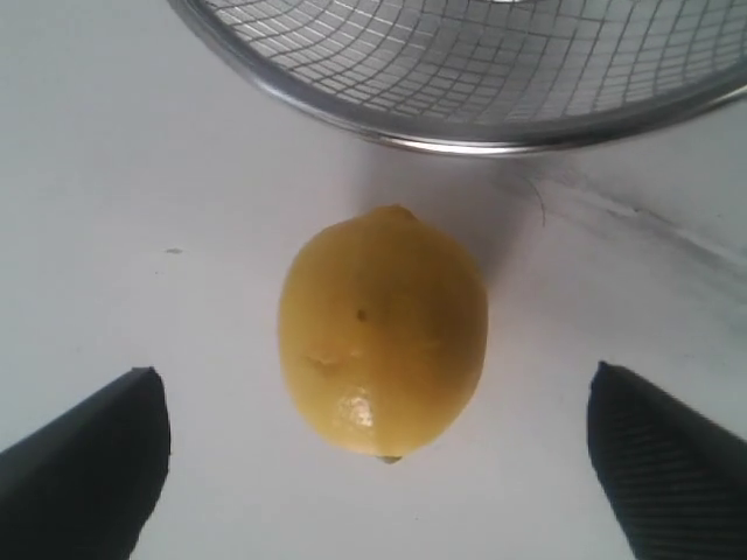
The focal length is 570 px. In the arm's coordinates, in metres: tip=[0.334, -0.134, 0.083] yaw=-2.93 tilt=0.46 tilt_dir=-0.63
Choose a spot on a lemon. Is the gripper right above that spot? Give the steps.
Lemon: pixel (383, 329)
Where the gripper would land: (399, 388)
Offset right in the image ≈ -0.004 m
Offset up in the image ≈ 0.013 m
Image right, in the arm's axes = (cos(yaw), sin(yaw)) = (cos(-2.93), sin(-2.93)) = (-0.978, -0.210)
Image up, in the arm's axes = (-sin(yaw), cos(yaw)) = (0.210, -0.978)
Move = offset right × image right + offset up × image up = -0.004 × (-0.978, -0.210) + 0.013 × (0.210, -0.978) = (0.007, -0.012) m
Target = tip + move = (0.334, -0.134) + (0.007, -0.012) = (0.341, -0.146) m
Length of the move = √(0.007² + (-0.012)²) = 0.014 m
Lined up (within 0.02 m)? 0.014 < 0.02, so yes
